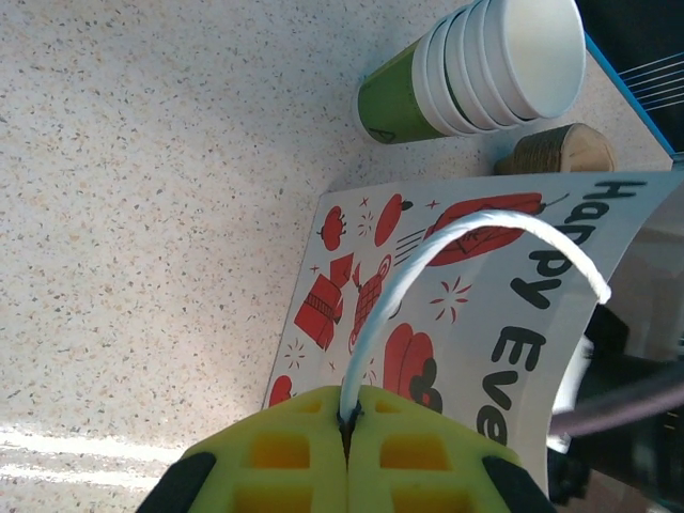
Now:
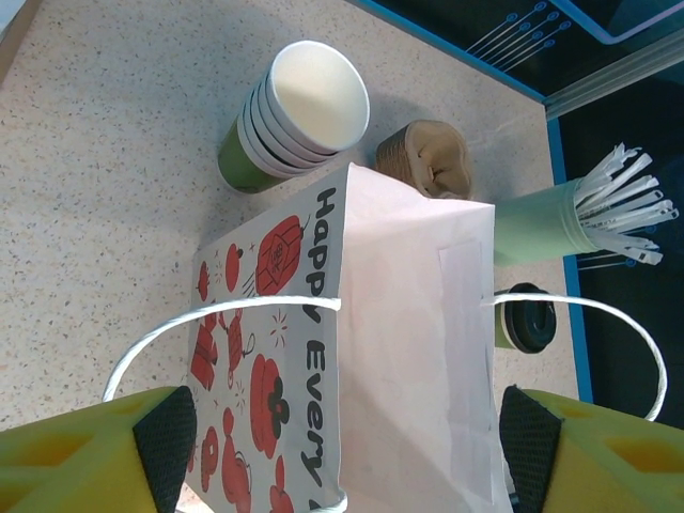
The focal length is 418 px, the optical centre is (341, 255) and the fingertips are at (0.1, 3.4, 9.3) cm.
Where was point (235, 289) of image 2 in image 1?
[386, 243]
